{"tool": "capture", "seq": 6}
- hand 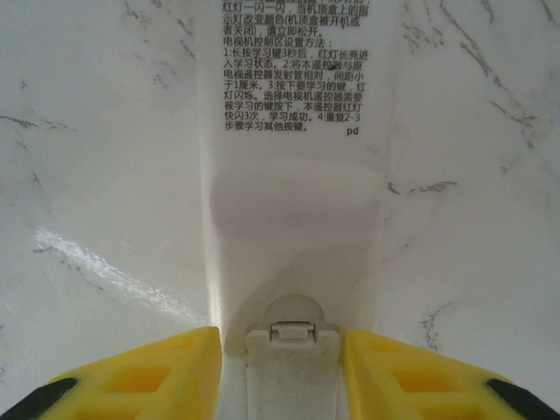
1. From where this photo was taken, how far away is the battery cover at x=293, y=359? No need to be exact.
9 cm
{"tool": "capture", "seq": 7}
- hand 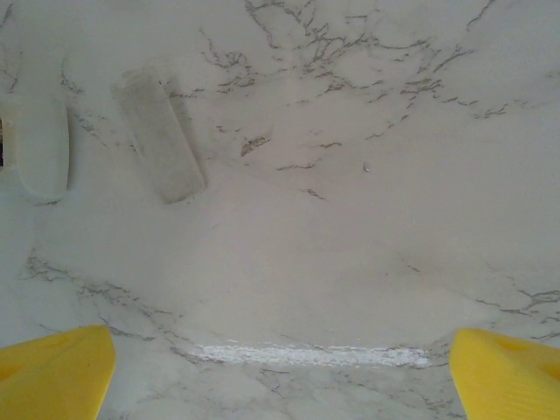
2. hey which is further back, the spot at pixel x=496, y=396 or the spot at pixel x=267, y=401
the spot at pixel x=267, y=401
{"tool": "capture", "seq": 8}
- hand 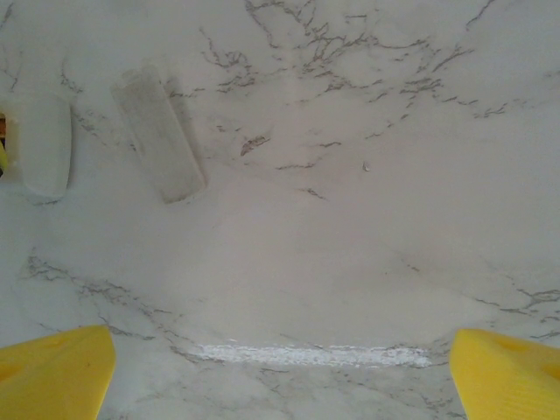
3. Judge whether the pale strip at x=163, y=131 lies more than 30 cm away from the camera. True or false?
false
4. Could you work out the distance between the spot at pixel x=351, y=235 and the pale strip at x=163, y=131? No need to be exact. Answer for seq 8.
9 cm
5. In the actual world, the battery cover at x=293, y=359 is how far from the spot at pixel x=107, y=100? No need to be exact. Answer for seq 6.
9 cm
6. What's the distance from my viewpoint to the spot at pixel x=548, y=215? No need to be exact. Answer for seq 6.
11 cm
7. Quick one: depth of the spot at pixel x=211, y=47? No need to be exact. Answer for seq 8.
15 cm
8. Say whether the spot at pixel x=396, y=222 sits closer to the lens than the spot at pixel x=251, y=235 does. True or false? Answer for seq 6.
false
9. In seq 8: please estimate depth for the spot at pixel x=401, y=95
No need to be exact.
13 cm
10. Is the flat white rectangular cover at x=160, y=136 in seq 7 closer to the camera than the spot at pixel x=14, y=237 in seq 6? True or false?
false
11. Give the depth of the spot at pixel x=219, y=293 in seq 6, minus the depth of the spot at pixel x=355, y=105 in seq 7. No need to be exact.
-5 cm
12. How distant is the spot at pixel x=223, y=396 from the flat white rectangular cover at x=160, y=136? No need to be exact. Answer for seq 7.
13 cm
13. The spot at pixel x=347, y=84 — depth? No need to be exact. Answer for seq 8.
14 cm
